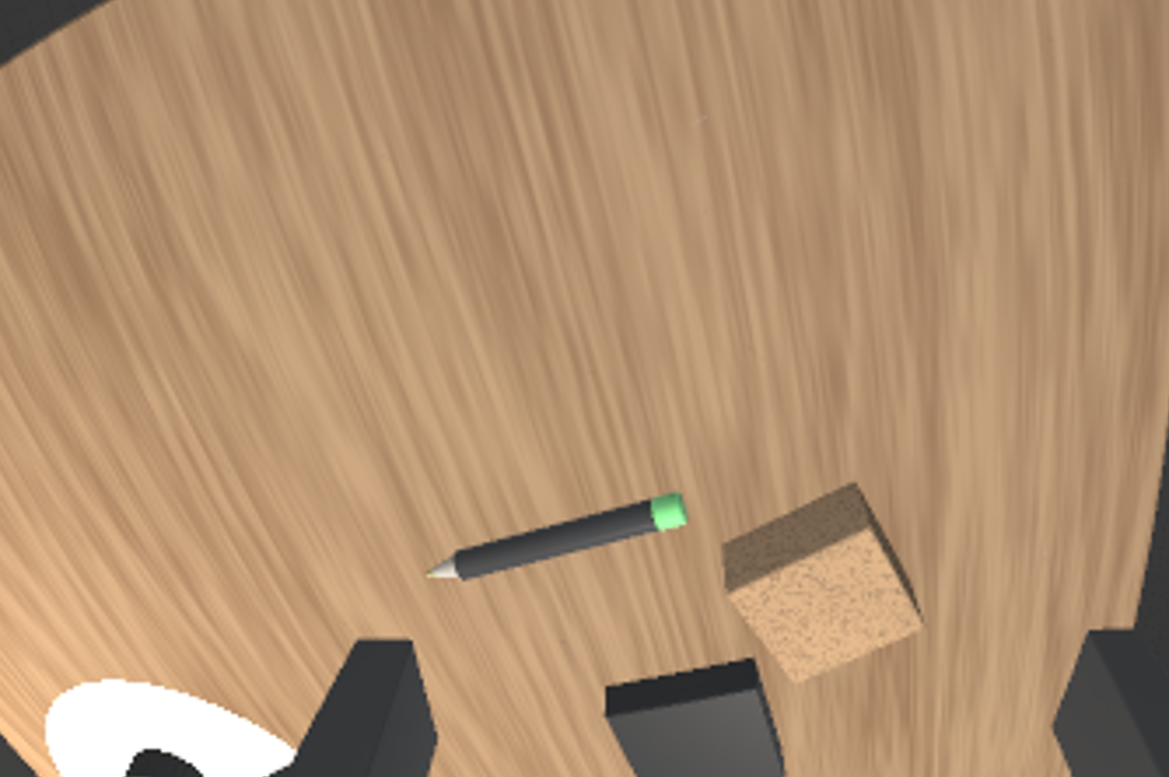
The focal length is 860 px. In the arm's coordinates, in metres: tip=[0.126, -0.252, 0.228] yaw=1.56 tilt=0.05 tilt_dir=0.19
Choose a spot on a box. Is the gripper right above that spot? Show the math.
Box: pixel (820, 586)
Spot straight below the gripper: (696, 202)
Offset right in the picture ≈ 0.052 m
Offset up in the picture ≈ -0.147 m
Picture right, in the arm's axes = (cos(yaw), sin(yaw)) = (cos(1.56), sin(1.56)) = (0.011, 1.000)
Picture up, in the arm's axes = (-sin(yaw), cos(yaw)) = (-1.000, 0.011)
Move = offset right * picture right + offset up * picture up = 0.052 * (0.011, 1.000) + (-0.147) * (-1.000, 0.011) = (0.148, 0.050) m
Target = tip + move = (0.126, -0.252) + (0.148, 0.050) = (0.274, -0.202) m
Distance to move = sqrt(0.148^2 + 0.050^2) = 0.156 m
Lined up (within 0.02 m)? 0.156 >= 0.02, so no
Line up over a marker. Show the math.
Marker: pixel (565, 537)
Spot straight below the gripper: (696, 202)
Offset right in the picture ≈ -0.055 m
Offset up in the picture ≈ -0.138 m
Picture right, in the arm's axes = (cos(yaw), sin(yaw)) = (cos(1.56), sin(1.56)) = (0.011, 1.000)
Picture up, in the arm's axes = (-sin(yaw), cos(yaw)) = (-1.000, 0.011)
Move = offset right * picture right + offset up * picture up = -0.055 * (0.011, 1.000) + (-0.138) * (-1.000, 0.011) = (0.137, -0.057) m
Target = tip + move = (0.126, -0.252) + (0.137, -0.057) = (0.263, -0.309) m
Distance to move = sqrt(0.137^2 + (-0.057)^2) = 0.148 m
Lined up to begin with (within 0.02 m)? 0.148 >= 0.02, so no
